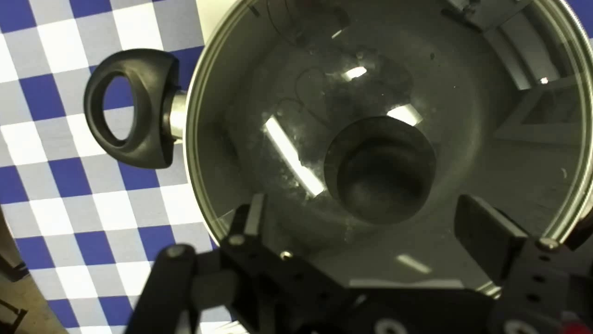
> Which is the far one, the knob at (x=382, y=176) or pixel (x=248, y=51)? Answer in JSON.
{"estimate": "pixel (x=248, y=51)"}
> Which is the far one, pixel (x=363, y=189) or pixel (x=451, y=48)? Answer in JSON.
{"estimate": "pixel (x=451, y=48)"}
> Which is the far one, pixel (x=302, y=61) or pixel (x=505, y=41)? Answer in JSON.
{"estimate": "pixel (x=302, y=61)"}
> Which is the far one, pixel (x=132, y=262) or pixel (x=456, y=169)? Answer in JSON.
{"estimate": "pixel (x=132, y=262)"}
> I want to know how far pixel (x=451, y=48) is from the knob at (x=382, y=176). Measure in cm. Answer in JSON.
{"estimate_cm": 16.8}
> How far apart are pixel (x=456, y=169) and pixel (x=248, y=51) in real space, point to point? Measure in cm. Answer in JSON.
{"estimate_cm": 20.2}
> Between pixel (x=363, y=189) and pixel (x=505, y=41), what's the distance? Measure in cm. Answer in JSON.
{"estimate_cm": 16.1}
